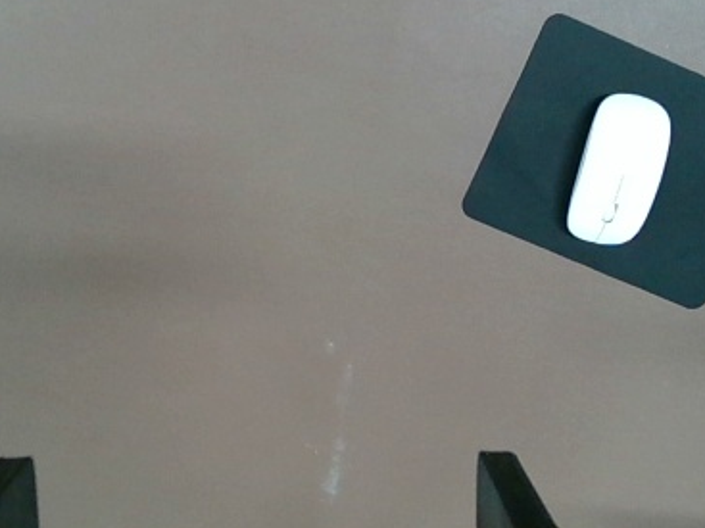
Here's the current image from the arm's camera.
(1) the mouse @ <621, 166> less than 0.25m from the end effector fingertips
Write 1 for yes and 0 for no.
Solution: 0
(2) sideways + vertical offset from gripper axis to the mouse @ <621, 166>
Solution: 0.234m to the right, 0.045m up
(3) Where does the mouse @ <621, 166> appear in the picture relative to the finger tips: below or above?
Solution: above
